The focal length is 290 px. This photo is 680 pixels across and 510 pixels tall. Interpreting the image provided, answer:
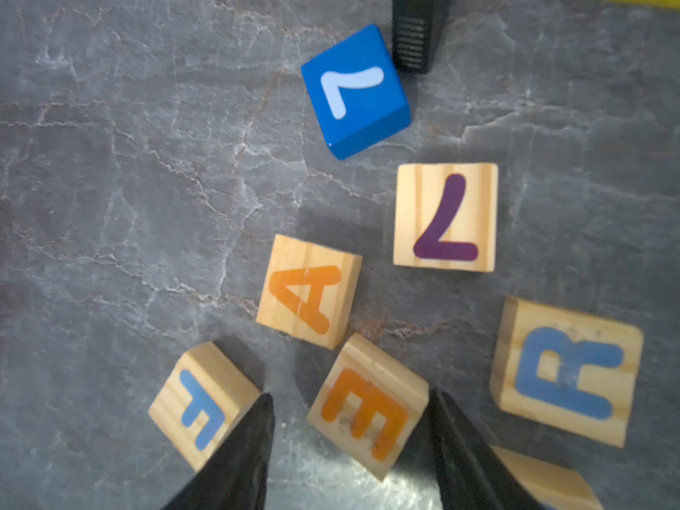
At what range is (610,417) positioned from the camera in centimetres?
7.2

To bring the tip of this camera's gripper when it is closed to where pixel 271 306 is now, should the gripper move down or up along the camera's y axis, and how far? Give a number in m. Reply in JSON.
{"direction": "up", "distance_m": 0.033}

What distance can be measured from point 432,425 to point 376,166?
0.08 metres

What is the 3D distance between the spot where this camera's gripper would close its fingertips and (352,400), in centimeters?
1.0

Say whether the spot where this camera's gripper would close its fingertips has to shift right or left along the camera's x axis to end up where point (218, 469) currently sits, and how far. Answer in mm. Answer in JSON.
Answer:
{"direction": "left", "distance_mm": 33}

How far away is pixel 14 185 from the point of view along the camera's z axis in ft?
0.51

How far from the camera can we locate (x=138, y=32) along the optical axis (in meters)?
0.14

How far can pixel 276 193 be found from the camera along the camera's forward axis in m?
0.11

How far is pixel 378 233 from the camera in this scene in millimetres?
102

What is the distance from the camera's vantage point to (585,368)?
74mm

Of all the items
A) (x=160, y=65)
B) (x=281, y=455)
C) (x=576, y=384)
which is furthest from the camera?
(x=160, y=65)

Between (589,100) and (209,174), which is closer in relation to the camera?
(589,100)

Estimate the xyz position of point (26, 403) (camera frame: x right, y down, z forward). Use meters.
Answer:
(-0.156, 0.069, 0.149)

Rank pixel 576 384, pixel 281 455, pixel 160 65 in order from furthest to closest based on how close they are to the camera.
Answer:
pixel 160 65, pixel 281 455, pixel 576 384

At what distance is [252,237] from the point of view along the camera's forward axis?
11.6 centimetres

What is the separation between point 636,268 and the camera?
0.08 m

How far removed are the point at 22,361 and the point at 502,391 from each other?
218 millimetres

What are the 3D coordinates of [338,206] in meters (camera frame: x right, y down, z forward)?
(0.000, -0.017, 0.106)

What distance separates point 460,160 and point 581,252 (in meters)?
0.04

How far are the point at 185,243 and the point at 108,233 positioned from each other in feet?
0.14

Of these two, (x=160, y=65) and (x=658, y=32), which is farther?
(x=160, y=65)

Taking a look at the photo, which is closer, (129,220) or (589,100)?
(589,100)

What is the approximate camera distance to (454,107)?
0.315ft

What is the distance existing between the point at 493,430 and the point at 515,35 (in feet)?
0.39

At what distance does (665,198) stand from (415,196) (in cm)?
7.1

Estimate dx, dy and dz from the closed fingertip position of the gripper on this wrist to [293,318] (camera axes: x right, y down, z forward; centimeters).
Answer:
(-1.9, -2.9, 0.0)

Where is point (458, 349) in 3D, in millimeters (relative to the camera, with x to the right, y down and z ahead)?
(39, 29, 94)
